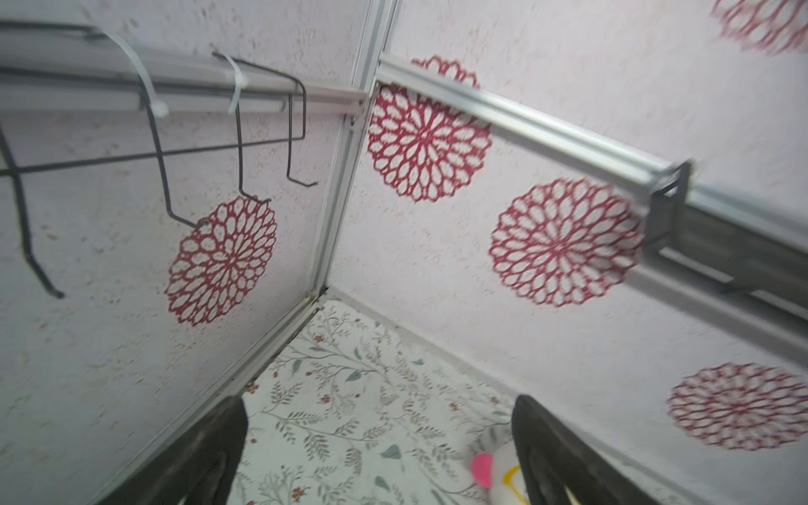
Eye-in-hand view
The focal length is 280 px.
<question>Starting from the current fingertip position, how should the arm move in the gripper frame to reach the peach plush toy at column 495, row 469? Measure in inches. A rough figure will do.</question>
<answer>6 in to the right, 12 in down and 6 in forward</answer>
